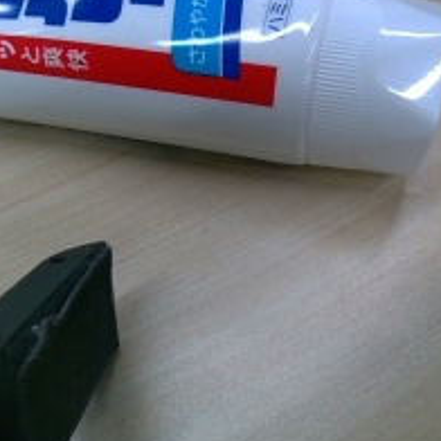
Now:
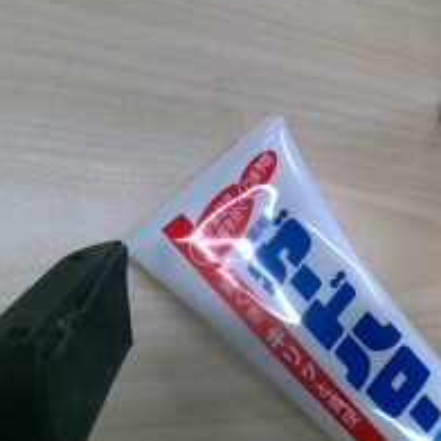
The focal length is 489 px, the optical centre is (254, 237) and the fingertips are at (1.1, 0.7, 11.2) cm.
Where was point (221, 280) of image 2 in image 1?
out of view
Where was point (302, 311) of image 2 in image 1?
out of view
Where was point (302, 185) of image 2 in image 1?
out of view
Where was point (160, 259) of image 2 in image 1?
out of view
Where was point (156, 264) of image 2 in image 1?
out of view
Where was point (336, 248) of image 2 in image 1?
out of view
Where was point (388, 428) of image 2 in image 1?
[119, 35]
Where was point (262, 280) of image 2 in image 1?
out of view
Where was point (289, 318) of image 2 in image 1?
out of view
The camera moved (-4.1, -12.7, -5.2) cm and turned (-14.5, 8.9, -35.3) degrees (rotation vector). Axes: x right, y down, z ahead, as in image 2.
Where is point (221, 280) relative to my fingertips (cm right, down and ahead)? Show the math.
Match in image 1: out of view, so can't triangulate
Depth by eye: about 13.4 cm
Right of the camera = (x - centre x) * depth / focal length = (221 - 254) * 13.4 / 489 = -0.9 cm
Down from the camera = (y - centre y) * depth / focal length = (280 - 237) * 13.4 / 489 = 1.2 cm
From the fingertips = (right, down, depth) - fingertips = (-0.9, 1.2, 13.4) - (1.1, 0.7, 11.2) = (-2.0, 0.5, 2.2) cm
Is that point where the fingertips would close? no
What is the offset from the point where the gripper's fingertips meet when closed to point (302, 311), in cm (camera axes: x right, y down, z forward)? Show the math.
Match in image 1: out of view, so can't triangulate
Depth by eye: about 13.5 cm
Right of the camera = (x - centre x) * depth / focal length = (302 - 254) * 13.5 / 489 = 1.3 cm
Down from the camera = (y - centre y) * depth / focal length = (311 - 237) * 13.5 / 489 = 2.0 cm
From the fingertips = (right, down, depth) - fingertips = (1.3, 2.0, 13.5) - (1.1, 0.7, 11.2) = (0.2, 1.3, 2.3) cm
Is that point where the fingertips would close? no
